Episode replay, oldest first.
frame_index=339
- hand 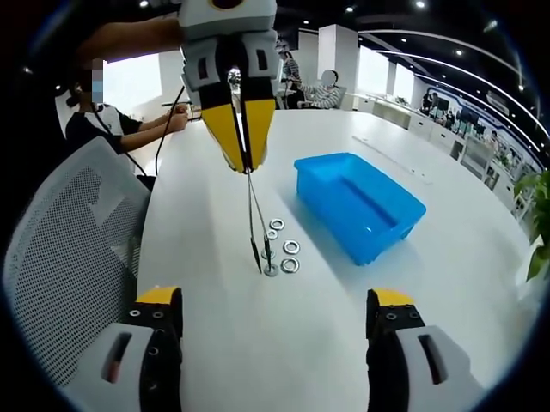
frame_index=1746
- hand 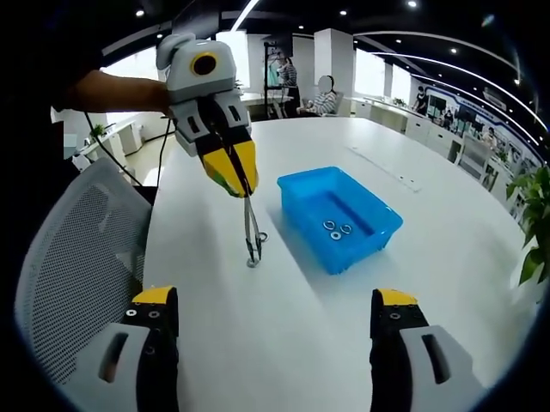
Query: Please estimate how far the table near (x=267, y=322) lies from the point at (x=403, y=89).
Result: Approximately 681.0 centimetres
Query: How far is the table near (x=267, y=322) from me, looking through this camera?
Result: Approximately 16.4 centimetres
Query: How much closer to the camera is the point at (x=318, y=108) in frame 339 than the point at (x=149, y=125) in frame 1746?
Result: 116.3 centimetres
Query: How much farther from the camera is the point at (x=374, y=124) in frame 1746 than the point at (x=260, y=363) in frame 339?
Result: 82.8 centimetres
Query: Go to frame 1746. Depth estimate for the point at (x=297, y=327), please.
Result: Approximately 15.9 centimetres
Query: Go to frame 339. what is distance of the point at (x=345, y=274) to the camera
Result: Approximately 17.5 centimetres
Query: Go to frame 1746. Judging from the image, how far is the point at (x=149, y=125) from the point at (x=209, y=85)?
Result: Approximately 464.0 centimetres
